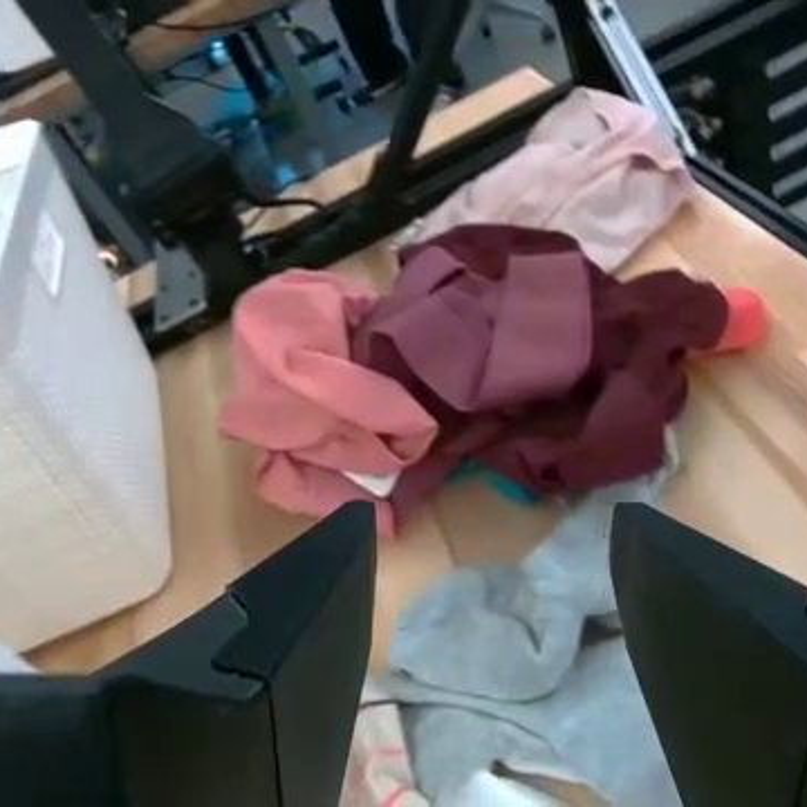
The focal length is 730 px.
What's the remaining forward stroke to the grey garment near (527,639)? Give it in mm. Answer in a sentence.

Projected onto the approach axis, the distance from the fingertips to the grey garment near (527,639) comes to 157 mm.

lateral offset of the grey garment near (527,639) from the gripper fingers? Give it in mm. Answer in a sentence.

Lining my fingers up with the grey garment near (527,639) takes a sideways move of 29 mm right.

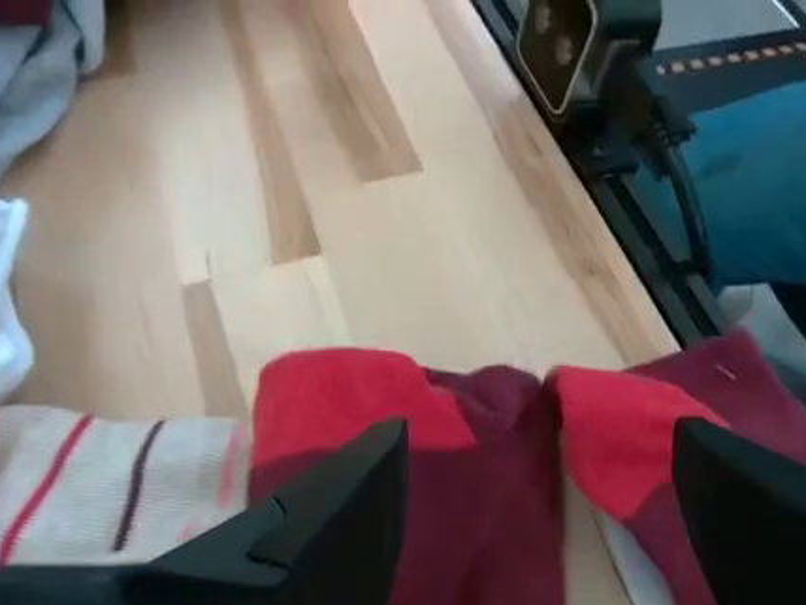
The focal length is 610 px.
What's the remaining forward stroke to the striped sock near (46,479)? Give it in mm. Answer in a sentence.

Projected onto the approach axis, the distance from the fingertips to the striped sock near (46,479) comes to 25 mm.

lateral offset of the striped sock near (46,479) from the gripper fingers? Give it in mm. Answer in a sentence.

Lining my fingers up with the striped sock near (46,479) takes a sideways move of 112 mm left.

